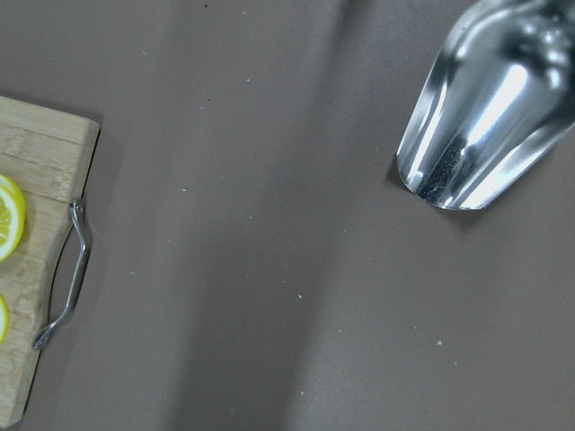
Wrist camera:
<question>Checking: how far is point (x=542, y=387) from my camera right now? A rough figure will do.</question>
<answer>It's 28 cm away.</answer>
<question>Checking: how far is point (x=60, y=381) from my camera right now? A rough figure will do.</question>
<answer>It's 32 cm away.</answer>
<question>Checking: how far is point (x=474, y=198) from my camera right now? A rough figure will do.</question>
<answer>It's 28 cm away.</answer>
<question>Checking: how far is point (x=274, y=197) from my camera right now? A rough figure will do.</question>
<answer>It's 31 cm away.</answer>
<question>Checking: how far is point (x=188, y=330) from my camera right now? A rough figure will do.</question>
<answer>It's 31 cm away.</answer>
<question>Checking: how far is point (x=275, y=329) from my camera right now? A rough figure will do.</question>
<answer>It's 31 cm away.</answer>
